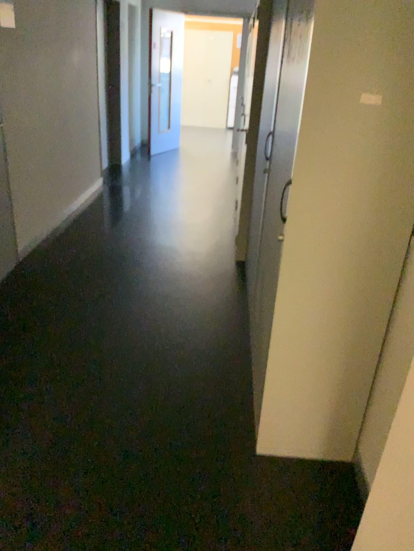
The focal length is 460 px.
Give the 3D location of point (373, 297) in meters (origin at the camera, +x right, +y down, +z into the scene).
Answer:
(0.57, 0.09, 1.59)

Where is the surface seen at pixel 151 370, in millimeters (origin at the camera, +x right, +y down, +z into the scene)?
(-287, 525, 2412)

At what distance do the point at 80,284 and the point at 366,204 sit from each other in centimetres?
227

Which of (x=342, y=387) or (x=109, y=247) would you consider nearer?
(x=342, y=387)

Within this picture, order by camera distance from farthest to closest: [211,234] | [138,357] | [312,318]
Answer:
[211,234], [138,357], [312,318]

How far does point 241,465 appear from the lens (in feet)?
6.21

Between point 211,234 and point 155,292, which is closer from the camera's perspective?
point 155,292

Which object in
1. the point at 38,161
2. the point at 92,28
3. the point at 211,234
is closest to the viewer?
the point at 38,161

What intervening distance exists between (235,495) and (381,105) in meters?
1.45

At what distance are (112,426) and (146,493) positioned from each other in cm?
39

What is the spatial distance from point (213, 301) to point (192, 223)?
1.48 meters

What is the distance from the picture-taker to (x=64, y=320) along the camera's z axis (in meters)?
2.78

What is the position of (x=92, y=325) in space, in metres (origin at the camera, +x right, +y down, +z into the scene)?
(-0.68, 0.33, 2.77)

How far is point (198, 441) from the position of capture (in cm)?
200

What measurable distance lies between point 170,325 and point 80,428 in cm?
92

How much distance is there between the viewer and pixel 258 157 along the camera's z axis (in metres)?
3.00

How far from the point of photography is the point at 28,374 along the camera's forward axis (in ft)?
7.55

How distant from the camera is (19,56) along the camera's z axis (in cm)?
313

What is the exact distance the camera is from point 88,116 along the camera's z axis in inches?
190

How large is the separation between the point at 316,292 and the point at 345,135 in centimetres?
52

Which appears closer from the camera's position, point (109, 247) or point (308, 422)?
point (308, 422)

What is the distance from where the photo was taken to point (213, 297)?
3156mm

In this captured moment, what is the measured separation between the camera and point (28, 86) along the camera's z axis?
10.8 feet
